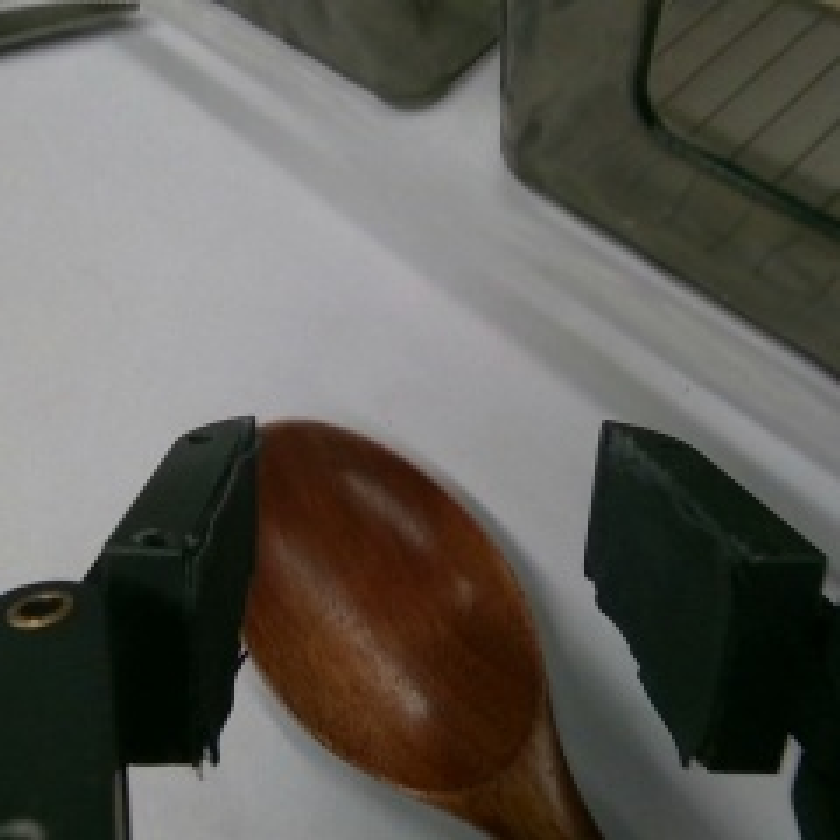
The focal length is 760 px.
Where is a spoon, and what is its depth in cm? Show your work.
Location: (390, 631)
Opposite edges: (271, 684), (524, 603)
Size in pixels = sqrt((524 - 271)^2 + (684 - 603)^2) = 266 px
Actual size: about 3.8 cm
Depth = focal length * actual size / size in pixels = 760 * 3.8 / 266 = 10.9 cm
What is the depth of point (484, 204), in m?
0.17
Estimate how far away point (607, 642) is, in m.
0.12
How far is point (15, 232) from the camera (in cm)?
19.3
